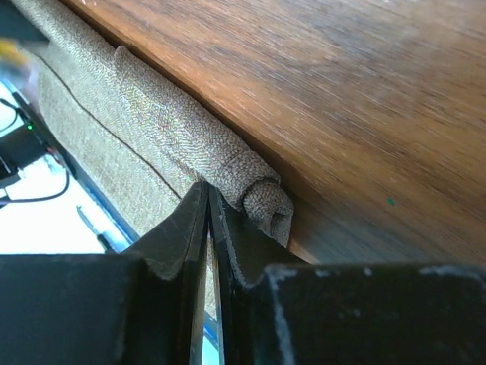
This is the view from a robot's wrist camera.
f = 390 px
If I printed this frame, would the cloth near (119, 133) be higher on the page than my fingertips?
Yes.
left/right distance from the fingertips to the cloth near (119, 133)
Measured sideways from the fingers, the position of the cloth is 5 cm to the left.
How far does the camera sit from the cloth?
The camera depth at the cloth is 20 cm.
